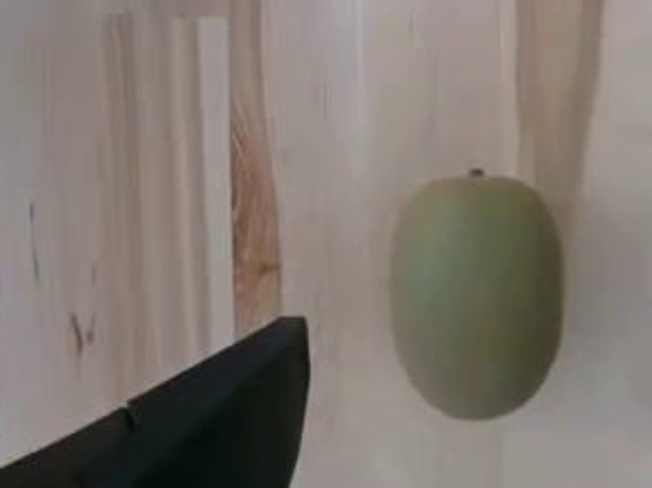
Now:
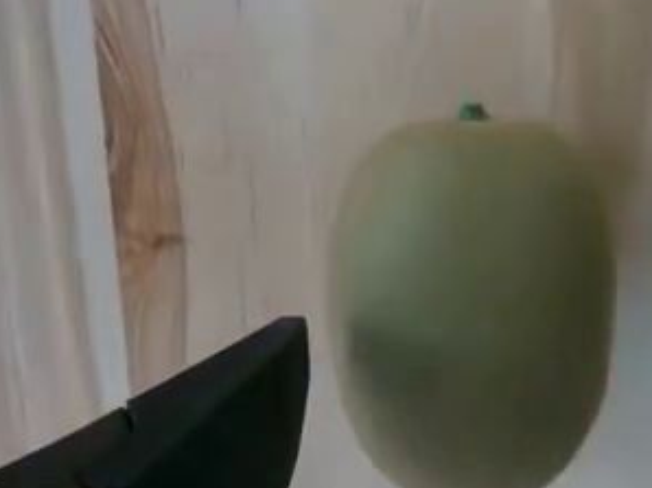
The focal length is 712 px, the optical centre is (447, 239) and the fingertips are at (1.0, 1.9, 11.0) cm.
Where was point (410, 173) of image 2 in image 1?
[445, 207]
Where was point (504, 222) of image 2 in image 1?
[501, 232]
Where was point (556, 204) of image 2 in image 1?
[530, 225]
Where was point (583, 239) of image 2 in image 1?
[544, 244]
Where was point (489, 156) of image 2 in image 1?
[486, 196]
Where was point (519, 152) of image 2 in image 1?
[505, 194]
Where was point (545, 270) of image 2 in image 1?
[526, 258]
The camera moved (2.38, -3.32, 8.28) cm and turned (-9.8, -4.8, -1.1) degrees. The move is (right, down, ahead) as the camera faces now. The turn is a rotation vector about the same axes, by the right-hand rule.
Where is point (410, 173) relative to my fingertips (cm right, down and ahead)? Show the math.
Match in image 1: (445, 207)
Lens distortion: small
With the camera's turn undone = (445, 207) rotated by (9.8, 4.8, 1.1) degrees = (507, 83)
Shift in x = 507 - 410 = 97 px
Pixels from centre = 507 - 447 = 60 px
Depth = (focal length · move right - pixels from centre · move ahead) / shift = (712 · 2.38 - 60 · 8.28) / 97 = (1694.56 - 496.8) / 97 = 1197.76 / 97 = 12.3 cm
Right of the camera = (x - centre x) · depth / focal length = (410 - 447) · 12.3 / 712 = -0.6 cm
Down from the camera = (y - centre y) · depth / focal length = (173 - 239) · 12.3 / 712 = -1.1 cm
Offset = (right, down, depth) - fingertips = (-0.6, -1.1, 12.3) - (1.0, 1.9, 11.0) = (-1.6, -3.0, 1.3) cm
Between the fingers? no
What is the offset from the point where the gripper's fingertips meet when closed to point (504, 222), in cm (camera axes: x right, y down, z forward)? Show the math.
Match in image 1: (501, 232)
Lens distortion: small
With the camera's turn undone = (501, 232) rotated by (9.8, 4.8, 1.1) degrees = (564, 110)
Shift in y = 110 - 222 = -112 px
Pixels from centre = 110 - 239 = -129 px
Depth = (focal length · move down - pixels from centre · move ahead) / shift = (712 · (-3.32) - (-129) · 8.28) / (-112) = (-2363.84 - (-1068.12)) / (-112) = -1295.72 / (-112) = 11.6 cm
Right of the camera = (x - centre x) · depth / focal length = (504 - 447) · 11.6 / 712 = 0.9 cm
Down from the camera = (y - centre y) · depth / focal length = (222 - 239) · 11.6 / 712 = -0.3 cm
Offset = (right, down, depth) - fingertips = (0.9, -0.3, 11.6) - (1.0, 1.9, 11.0) = (-0.1, -2.2, 0.6) cm
Between the fingers? no
